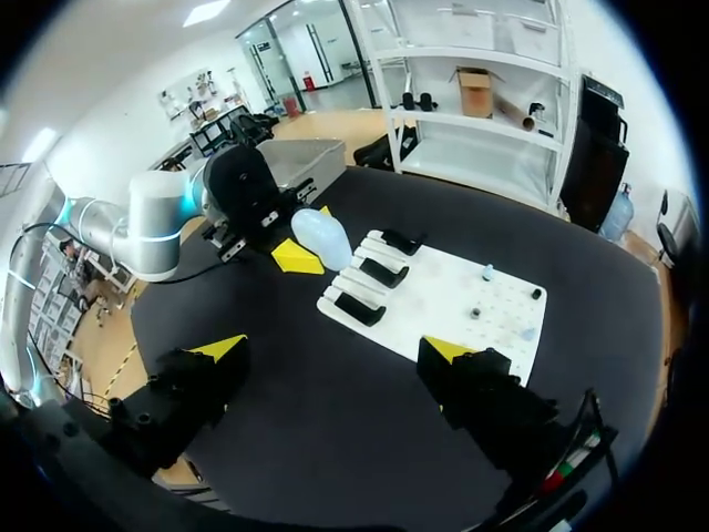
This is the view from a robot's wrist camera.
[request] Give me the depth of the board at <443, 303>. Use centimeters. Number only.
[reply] 27.3
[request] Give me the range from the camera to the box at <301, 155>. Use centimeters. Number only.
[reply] 61.9
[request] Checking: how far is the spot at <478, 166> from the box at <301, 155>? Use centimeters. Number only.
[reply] 133.6
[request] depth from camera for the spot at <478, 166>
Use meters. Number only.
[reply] 1.342
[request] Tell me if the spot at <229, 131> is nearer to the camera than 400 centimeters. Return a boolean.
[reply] True
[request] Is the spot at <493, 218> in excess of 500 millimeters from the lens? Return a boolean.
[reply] False
